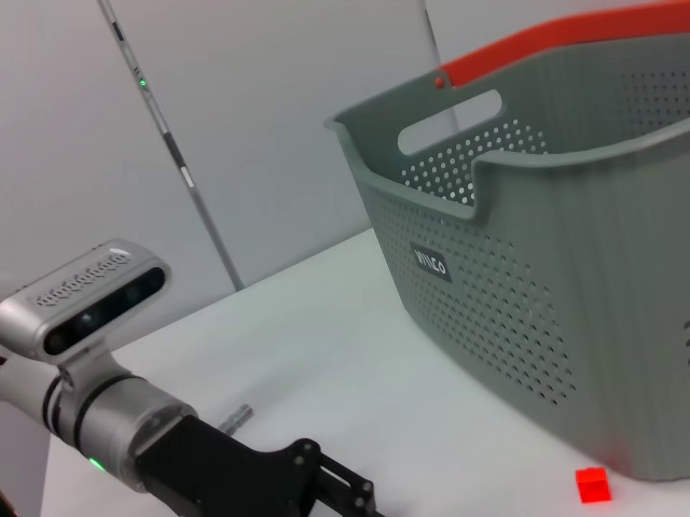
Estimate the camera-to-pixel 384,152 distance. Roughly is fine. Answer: approximately 610 mm
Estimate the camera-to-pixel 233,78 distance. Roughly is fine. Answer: approximately 783 mm
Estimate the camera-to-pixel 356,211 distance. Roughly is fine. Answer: approximately 889 mm
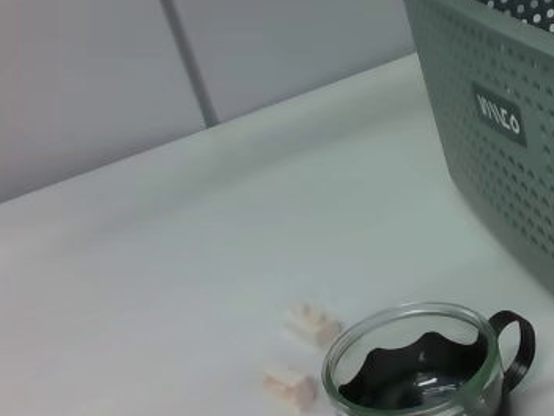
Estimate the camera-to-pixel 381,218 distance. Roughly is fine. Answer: approximately 629 mm
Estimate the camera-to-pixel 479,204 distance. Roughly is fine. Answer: approximately 560 mm
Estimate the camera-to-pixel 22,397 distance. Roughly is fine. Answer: approximately 575 mm
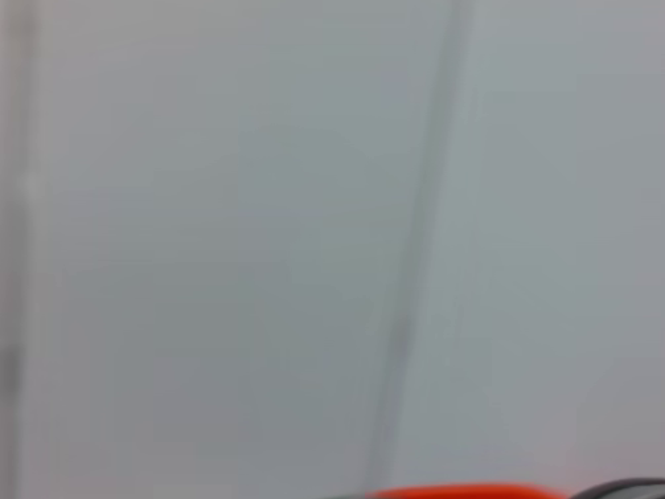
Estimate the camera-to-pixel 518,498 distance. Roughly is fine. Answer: approximately 546 mm
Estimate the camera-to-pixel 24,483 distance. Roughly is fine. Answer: approximately 687 mm
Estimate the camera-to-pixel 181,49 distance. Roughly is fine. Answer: approximately 633 mm
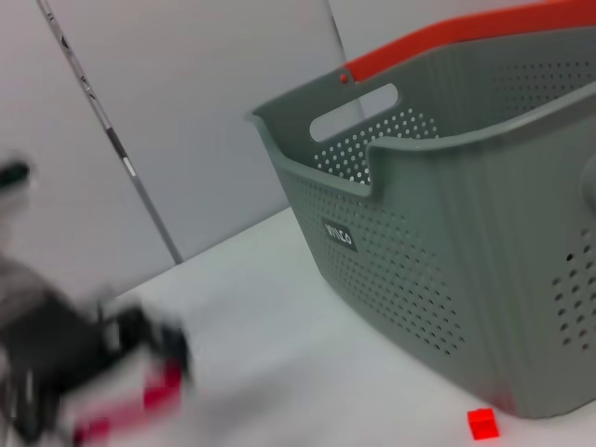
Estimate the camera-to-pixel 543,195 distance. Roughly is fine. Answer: approximately 281 mm
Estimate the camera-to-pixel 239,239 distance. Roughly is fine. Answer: approximately 843 mm
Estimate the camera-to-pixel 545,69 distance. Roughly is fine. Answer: approximately 528 mm
